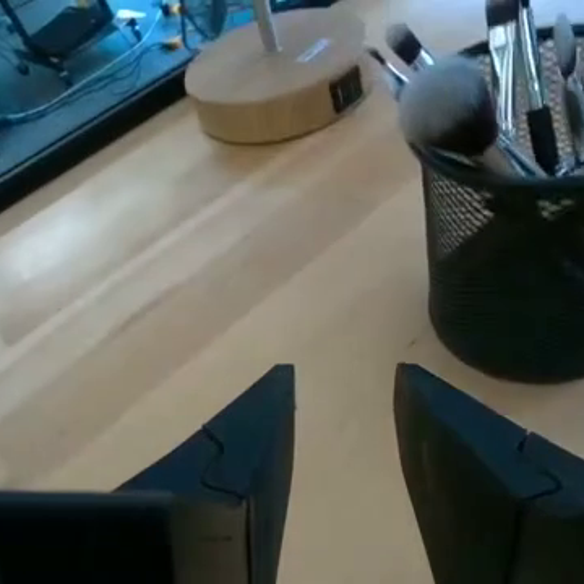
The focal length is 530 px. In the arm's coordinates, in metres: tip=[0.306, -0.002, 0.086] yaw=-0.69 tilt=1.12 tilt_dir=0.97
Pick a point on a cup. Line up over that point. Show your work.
Cup: pixel (539, 276)
Spot straight below the gripper: (363, 553)
Offset right in the image: about 0.069 m
Offset up in the image: about 0.062 m
Image right, in the arm's axes = (cos(yaw), sin(yaw)) = (cos(-0.69), sin(-0.69)) = (0.771, -0.637)
Image up, in the arm's axes = (-sin(yaw), cos(yaw)) = (0.637, 0.771)
Move = offset right * image right + offset up * image up = 0.069 * (0.771, -0.637) + 0.062 * (0.637, 0.771) = (0.093, 0.004) m
Target = tip + move = (0.306, -0.002) + (0.093, 0.004) = (0.399, 0.002) m
Length of the move = sqrt(0.093^2 + 0.004^2) = 0.093 m
Lined up before the move (within 0.02 m)? 0.093 >= 0.02, so no
